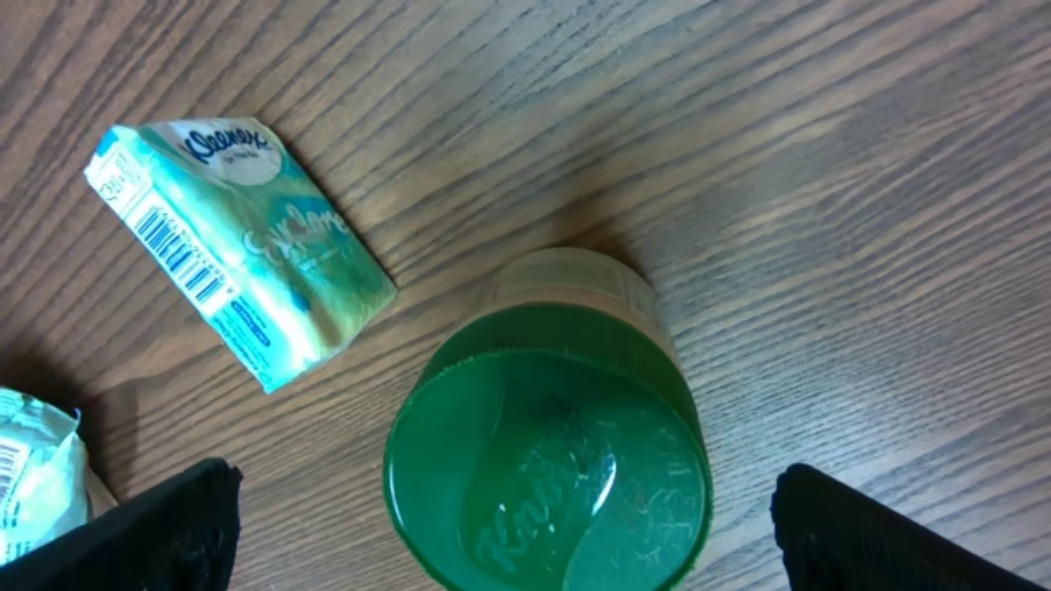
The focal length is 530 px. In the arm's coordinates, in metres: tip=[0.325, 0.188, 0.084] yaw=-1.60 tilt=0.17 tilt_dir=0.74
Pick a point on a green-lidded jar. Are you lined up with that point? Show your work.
Green-lidded jar: at (550, 444)
Where the gripper would land: (523, 468)
Error right in the picture ≈ 0.005 m
Error up in the picture ≈ 0.005 m
Picture right, in the arm's axes = (cos(yaw), sin(yaw)) = (cos(-1.60), sin(-1.60)) = (-0.029, -1.000)
Picture up, in the arm's axes = (-sin(yaw), cos(yaw)) = (1.000, -0.029)
Move = error right · picture right + error up · picture up = 0.005 · (-0.029, -1.000) + 0.005 · (1.000, -0.029) = (0.005, -0.005) m
Target = tip + move = (0.325, 0.188) + (0.005, -0.005) = (0.330, 0.183) m
Distance to move = √(0.005² + (-0.005)²) = 0.007 m
Lined up (within 0.02 m)? 0.007 < 0.02, so yes
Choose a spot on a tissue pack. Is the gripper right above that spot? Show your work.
Tissue pack: at (243, 247)
Where the gripper would land: (523, 468)
Error right in the picture ≈ -0.078 m
Error up in the picture ≈ 0.032 m
Picture right, in the arm's axes = (cos(yaw), sin(yaw)) = (cos(-1.60), sin(-1.60)) = (-0.029, -1.000)
Picture up, in the arm's axes = (-sin(yaw), cos(yaw)) = (1.000, -0.029)
Move = error right · picture right + error up · picture up = -0.078 · (-0.029, -1.000) + 0.032 · (1.000, -0.029) = (0.034, 0.077) m
Target = tip + move = (0.325, 0.188) + (0.034, 0.077) = (0.359, 0.265) m
Distance to move = √(0.034² + 0.077²) = 0.084 m
Lined up (within 0.02 m)? 0.084 ≥ 0.02, so no
